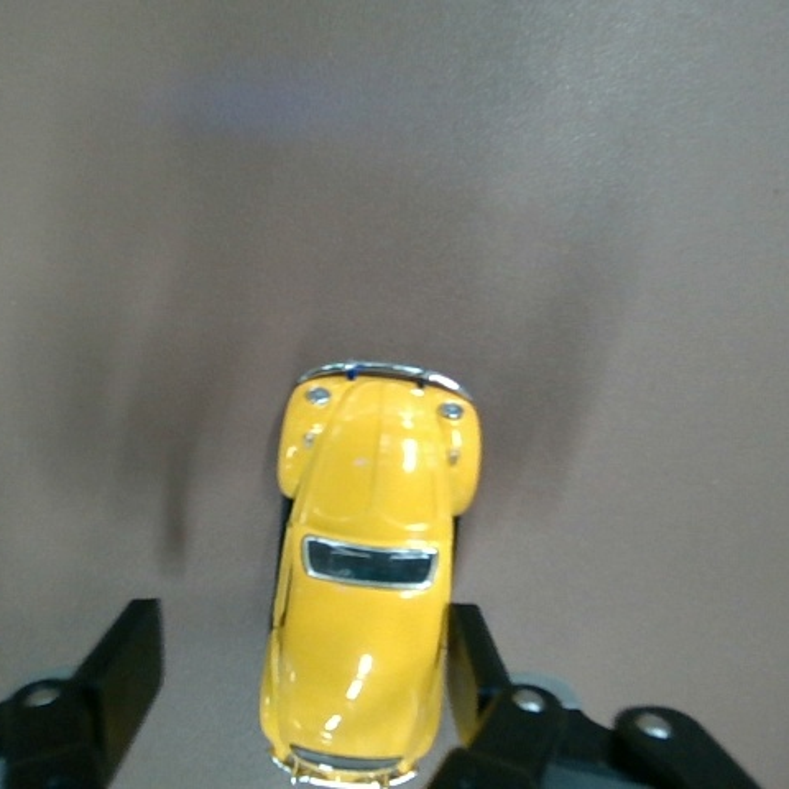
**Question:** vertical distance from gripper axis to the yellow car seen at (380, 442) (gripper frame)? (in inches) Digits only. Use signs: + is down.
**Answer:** -2.0

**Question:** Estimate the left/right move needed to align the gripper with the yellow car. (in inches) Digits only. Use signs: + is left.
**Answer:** -0.7

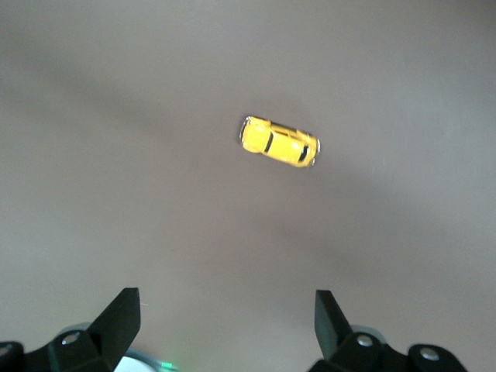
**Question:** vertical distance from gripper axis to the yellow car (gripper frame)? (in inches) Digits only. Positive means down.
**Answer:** -3.4

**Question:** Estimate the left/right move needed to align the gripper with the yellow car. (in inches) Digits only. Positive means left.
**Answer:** -2.7

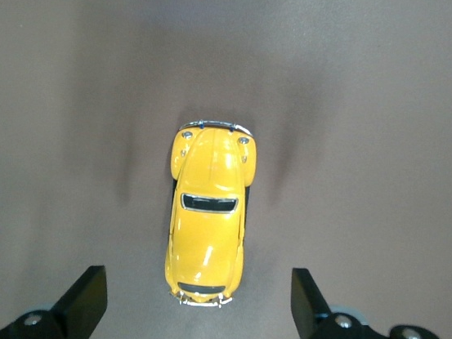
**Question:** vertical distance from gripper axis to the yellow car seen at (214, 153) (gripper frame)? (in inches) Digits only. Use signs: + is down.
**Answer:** -2.4

